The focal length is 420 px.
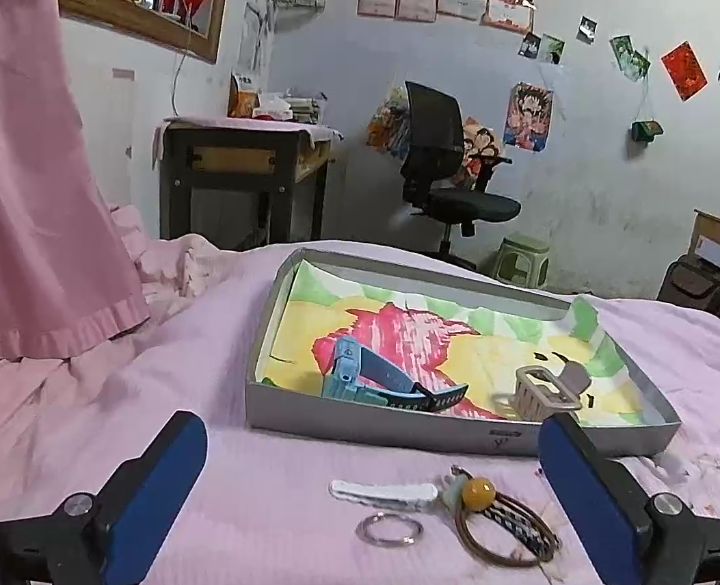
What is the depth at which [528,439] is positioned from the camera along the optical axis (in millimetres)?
253

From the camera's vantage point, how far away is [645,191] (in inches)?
83.75

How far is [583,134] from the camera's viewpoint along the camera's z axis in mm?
2045

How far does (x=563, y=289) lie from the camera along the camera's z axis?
2.38 metres

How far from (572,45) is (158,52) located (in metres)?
2.13

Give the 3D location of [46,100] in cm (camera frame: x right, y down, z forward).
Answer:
(-40.7, -24.9, 39.0)

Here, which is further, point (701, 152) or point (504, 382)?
point (701, 152)

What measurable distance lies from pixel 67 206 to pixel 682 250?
3.14 metres

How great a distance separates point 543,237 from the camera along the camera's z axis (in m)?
2.27

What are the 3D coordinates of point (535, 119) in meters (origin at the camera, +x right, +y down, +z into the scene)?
(0.959, -0.957, 2.036)

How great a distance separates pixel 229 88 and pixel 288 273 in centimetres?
137.3

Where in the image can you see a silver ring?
(389,529)

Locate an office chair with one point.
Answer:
[448, 171]

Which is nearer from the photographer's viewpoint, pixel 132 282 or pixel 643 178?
pixel 132 282

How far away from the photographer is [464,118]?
6.743ft

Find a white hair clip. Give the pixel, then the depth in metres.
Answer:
(381, 491), 0.211 metres

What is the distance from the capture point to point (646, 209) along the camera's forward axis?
2.16m

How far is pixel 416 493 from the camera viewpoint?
209mm

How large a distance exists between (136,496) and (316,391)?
22.8 centimetres

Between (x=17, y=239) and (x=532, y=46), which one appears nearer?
(x=17, y=239)

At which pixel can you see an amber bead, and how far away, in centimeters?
[478,494], 19.7 centimeters

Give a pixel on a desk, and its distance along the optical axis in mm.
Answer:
[244,177], 1051 mm

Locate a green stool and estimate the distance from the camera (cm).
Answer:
[523, 261], 206.7 cm
